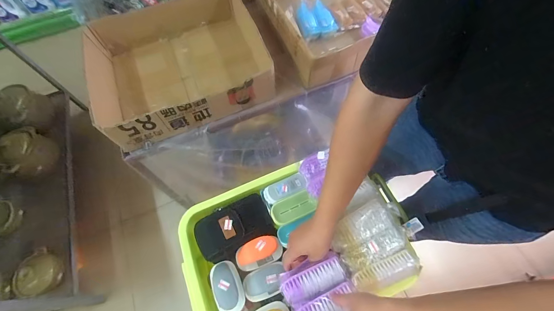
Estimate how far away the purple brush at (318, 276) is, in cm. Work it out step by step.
Edges: (282, 294), (342, 262)
Actual size across the line of sight ≈ 14.4 cm
Size in the image = √((342 - 282)² + (294 - 262)²) = 68 px
Focal length ≈ 260 px
Distance from the camera = focal length · actual size / size in the image = 260 · 14.4 / 68 = 55.1 cm
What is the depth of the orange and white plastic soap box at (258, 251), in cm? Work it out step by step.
Edges: (236, 262), (279, 243)
Actual size across the line of sight ≈ 11.5 cm
Size in the image = √((279 - 236)² + (262 - 243)²) = 47 px
Distance from the camera = focal length · actual size / size in the image = 260 · 11.5 / 47 = 63.6 cm
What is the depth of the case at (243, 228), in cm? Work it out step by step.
Edges: (198, 247), (268, 211)
Actual size across the line of sight ≈ 19.7 cm
Size in the image = √((268 - 198)² + (247 - 211)²) = 79 px
Distance from the camera = focal length · actual size / size in the image = 260 · 19.7 / 79 = 64.8 cm
